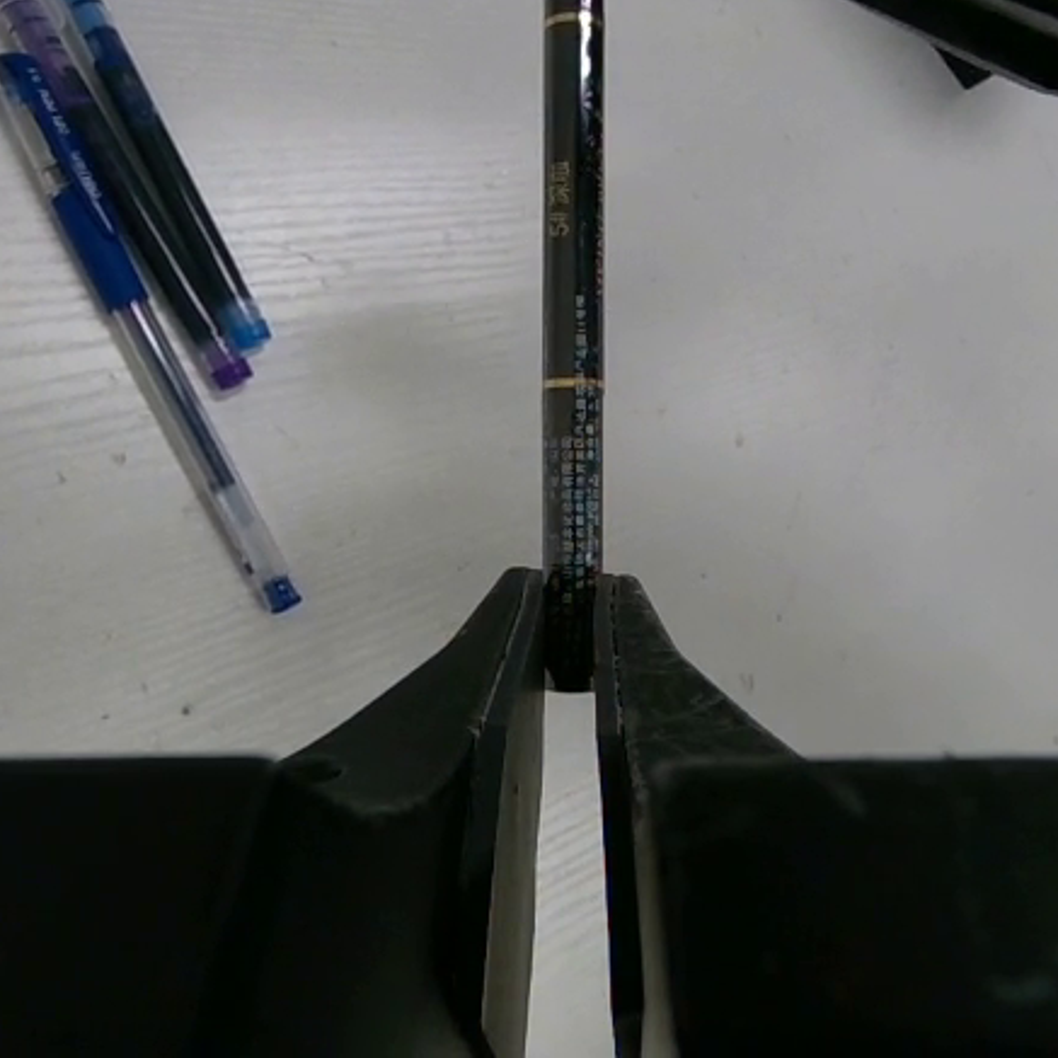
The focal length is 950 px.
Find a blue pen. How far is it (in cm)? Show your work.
Pixel: (35, 115)
Edge pixels: (6, 53), (278, 610)
Apparent span = √((278 - 6)² + (610 - 53)²) = 620 px
Physical span ≈ 14.6 cm
Depth = focal length × physical span / apparent span = 950 × 14.6 / 620 = 22.4 cm
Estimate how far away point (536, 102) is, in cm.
31.0
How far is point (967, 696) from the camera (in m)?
0.383
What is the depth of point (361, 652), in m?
0.252
